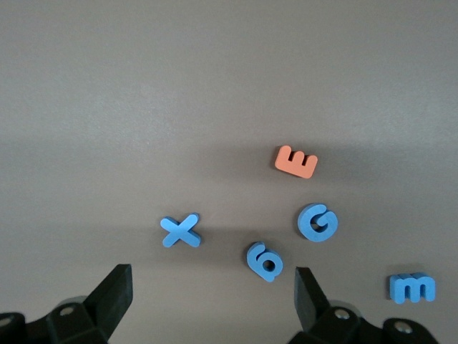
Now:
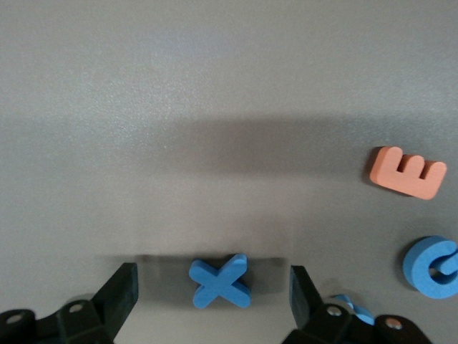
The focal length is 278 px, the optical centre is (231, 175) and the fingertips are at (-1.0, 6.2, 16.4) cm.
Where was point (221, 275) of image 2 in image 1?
[181, 225]
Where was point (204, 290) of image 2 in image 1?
[169, 235]
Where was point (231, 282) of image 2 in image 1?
[187, 229]
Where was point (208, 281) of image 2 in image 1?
[172, 228]
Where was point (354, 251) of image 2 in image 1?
[266, 213]
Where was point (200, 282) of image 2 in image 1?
[167, 229]
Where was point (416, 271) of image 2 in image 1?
[302, 225]
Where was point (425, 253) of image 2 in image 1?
[307, 212]
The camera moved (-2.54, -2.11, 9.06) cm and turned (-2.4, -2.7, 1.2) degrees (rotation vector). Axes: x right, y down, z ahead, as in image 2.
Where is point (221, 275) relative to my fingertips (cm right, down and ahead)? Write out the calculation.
In image 1: (181, 225)
Lens distortion: small
Corrected for the turn = (181, 225) rotated by (2.4, 2.7, -1.2) degrees = (196, 214)
Parallax in y = 214 - 275 = -61 px
Pixels from centre = 214 - 175 = 39 px
Depth = (focal length * move down - pixels from centre * move ahead) / parallax = (278 * (-2.11) - 39 * 9.06) / (-61) = (-586.58 - 353.34) / (-61) = -939.92 / (-61) = 15.4 cm
Right of the camera = (x - centre x) * depth / focal length = (221 - 231) * 15.4 / 278 = -0.6 cm
Down from the camera = (y - centre y) * depth / focal length = (275 - 175) * 15.4 / 278 = 5.5 cm
From the fingertips = (right, down, depth) - fingertips = (-0.6, 5.5, 15.4) - (-1.0, 6.2, 16.4) = (0.4, -0.7, -1.0) cm
Between the fingers? yes
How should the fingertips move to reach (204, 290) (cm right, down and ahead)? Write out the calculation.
In image 1: (169, 235)
Lens distortion: small
Corrected for the turn = (169, 235) rotated by (2.4, 2.7, -1.2) degrees = (184, 224)
Parallax in y = 224 - 290 = -66 px
Pixels from centre = 224 - 175 = 49 px
Depth = (focal length * move down - pixels from centre * move ahead) / parallax = (278 * (-2.11) - 49 * 9.06) / (-66) = (-586.58 - 443.94) / (-66) = -1030.52 / (-66) = 15.6 cm
Right of the camera = (x - centre x) * depth / focal length = (204 - 231) * 15.6 / 278 = -1.5 cm
Down from the camera = (y - centre y) * depth / focal length = (290 - 175) * 15.6 / 278 = 6.5 cm
From the fingertips = (right, down, depth) - fingertips = (-1.5, 6.5, 15.6) - (-1.0, 6.2, 16.4) = (-0.5, 0.3, -0.8) cm
Between the fingers? yes
